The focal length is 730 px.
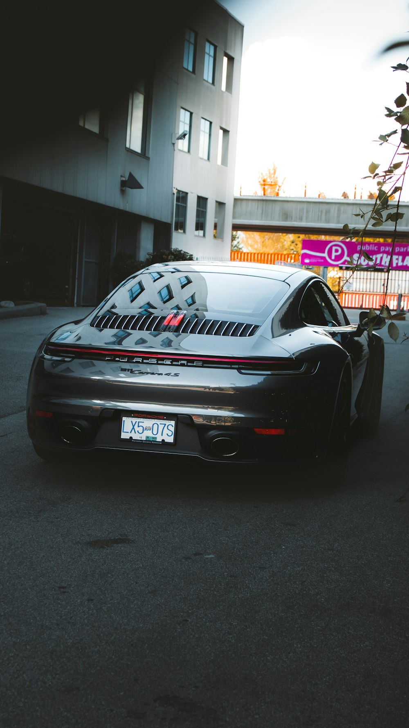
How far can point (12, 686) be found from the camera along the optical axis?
2.20 m

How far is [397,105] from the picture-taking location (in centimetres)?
292

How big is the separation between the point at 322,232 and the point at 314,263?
2.75 metres

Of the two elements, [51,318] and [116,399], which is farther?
[51,318]

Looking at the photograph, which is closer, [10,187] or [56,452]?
[56,452]

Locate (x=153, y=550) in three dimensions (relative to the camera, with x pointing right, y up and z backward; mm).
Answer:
(-244, -885, -3480)

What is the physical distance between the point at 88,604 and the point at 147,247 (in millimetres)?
22225

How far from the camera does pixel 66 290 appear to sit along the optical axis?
20656 mm

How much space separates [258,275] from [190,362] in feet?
4.48

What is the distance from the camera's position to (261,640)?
261 centimetres

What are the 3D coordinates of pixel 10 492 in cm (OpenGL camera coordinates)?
(-115, -76, -433)

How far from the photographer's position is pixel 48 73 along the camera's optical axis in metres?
3.02

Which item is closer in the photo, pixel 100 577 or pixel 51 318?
pixel 100 577

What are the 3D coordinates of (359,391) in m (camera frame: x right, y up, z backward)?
(1.22, -0.21, -5.75)

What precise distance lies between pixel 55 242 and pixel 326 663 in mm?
18938

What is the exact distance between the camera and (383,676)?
2383mm

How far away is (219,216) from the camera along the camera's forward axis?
107 feet

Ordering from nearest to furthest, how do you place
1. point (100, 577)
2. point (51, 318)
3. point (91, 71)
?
point (91, 71)
point (100, 577)
point (51, 318)

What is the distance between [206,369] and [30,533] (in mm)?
1270

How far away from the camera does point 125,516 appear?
3961mm

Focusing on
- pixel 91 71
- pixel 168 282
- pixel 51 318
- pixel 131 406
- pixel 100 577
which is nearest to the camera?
pixel 91 71

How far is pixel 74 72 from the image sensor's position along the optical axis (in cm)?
130

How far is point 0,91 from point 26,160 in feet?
19.3
